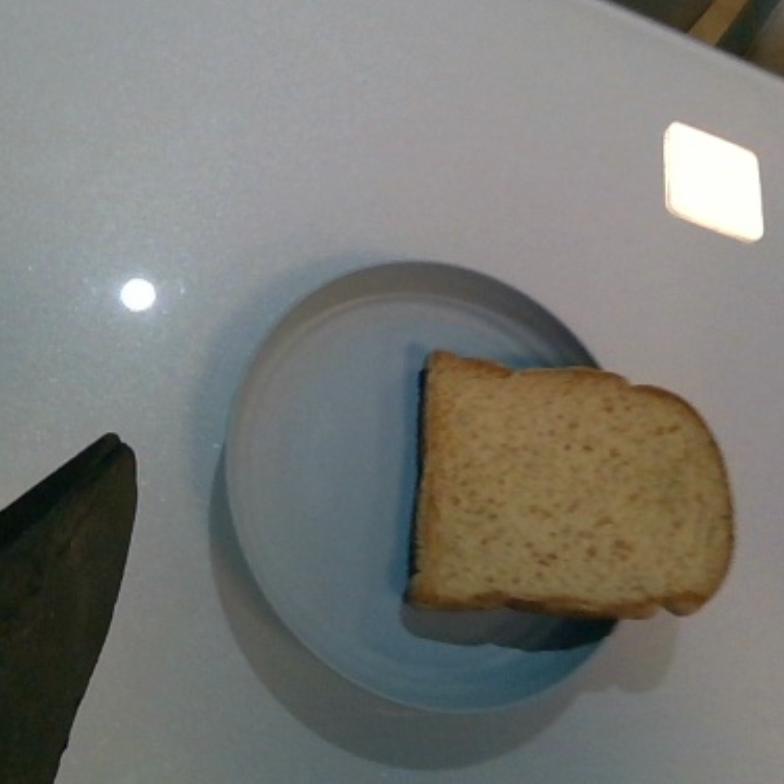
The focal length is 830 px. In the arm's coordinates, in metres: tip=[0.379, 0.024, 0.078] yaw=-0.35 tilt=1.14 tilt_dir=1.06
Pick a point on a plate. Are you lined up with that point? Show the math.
Plate: pixel (321, 439)
Where the gripper would land if lowered straight down: (163, 716)
Gap right in the image ~ 0.048 m
Gap up in the image ~ 0.111 m
Image right, in the arm's axes = (cos(yaw), sin(yaw)) = (cos(-0.35), sin(-0.35)) = (0.939, -0.343)
Image up, in the arm's axes = (-sin(yaw), cos(yaw)) = (0.343, 0.939)
Move = gap right * image right + gap up * image up = 0.048 * (0.939, -0.343) + 0.111 * (0.343, 0.939) = (0.083, 0.088) m
Target = tip + move = (0.379, 0.024) + (0.083, 0.088) = (0.462, 0.112) m
Length of the move = sqrt(0.083**2 + 0.088**2) = 0.121 m
Lined up (within 0.02 m)? 0.121 >= 0.02, so no
